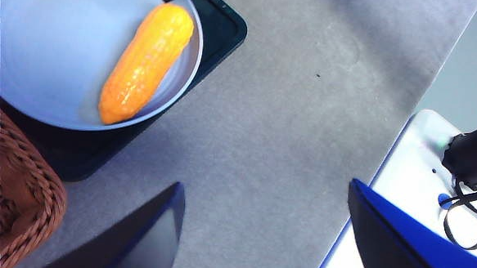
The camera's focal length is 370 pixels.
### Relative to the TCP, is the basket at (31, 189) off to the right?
No

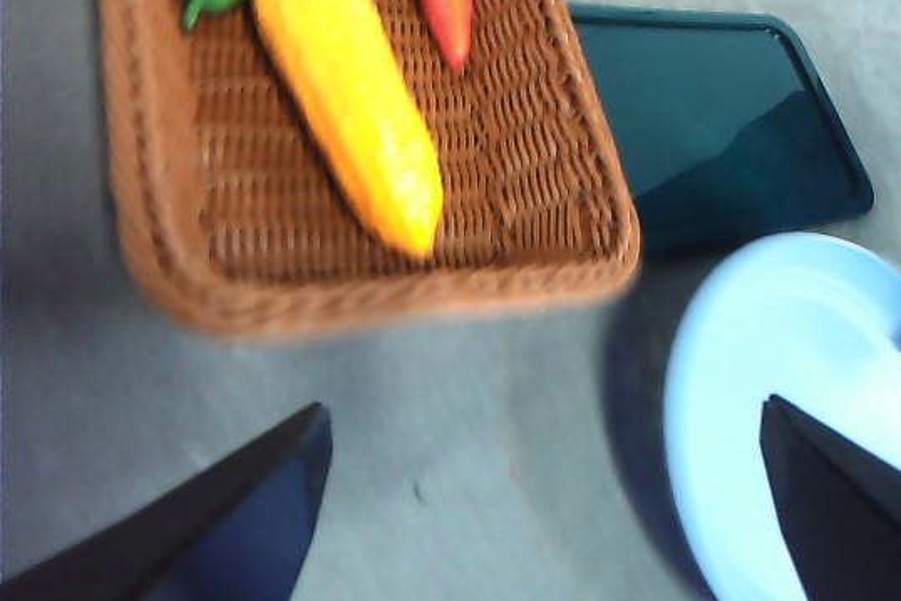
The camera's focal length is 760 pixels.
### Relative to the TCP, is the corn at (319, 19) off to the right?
No

